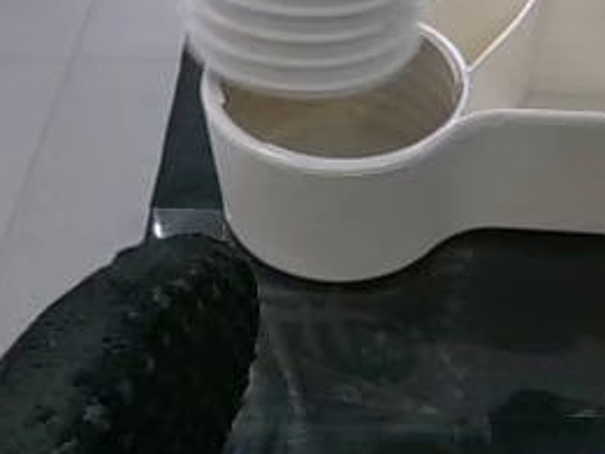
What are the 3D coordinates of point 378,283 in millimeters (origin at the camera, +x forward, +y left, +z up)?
(206, -17, -12)

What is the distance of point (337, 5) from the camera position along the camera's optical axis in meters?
0.171

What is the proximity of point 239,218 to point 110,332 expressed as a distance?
5.14 inches

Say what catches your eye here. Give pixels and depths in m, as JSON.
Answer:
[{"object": "corner socket", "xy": [332, 123], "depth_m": 0.205}]

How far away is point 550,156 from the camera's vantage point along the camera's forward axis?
192 millimetres

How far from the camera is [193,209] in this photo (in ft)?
0.754

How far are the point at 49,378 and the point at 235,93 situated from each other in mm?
131

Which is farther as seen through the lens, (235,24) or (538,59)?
(538,59)

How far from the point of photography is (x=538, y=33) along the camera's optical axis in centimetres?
22.5

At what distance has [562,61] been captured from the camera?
0.228 metres

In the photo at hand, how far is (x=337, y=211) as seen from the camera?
0.189 m

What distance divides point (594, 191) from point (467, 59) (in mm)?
45

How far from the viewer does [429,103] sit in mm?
202

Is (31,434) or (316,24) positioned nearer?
(31,434)

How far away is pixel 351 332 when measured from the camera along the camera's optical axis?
0.645 feet

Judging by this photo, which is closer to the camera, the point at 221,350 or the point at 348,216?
the point at 221,350

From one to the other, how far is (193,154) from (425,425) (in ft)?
0.326

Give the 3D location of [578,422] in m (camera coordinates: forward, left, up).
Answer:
(0.174, -0.052, -0.037)
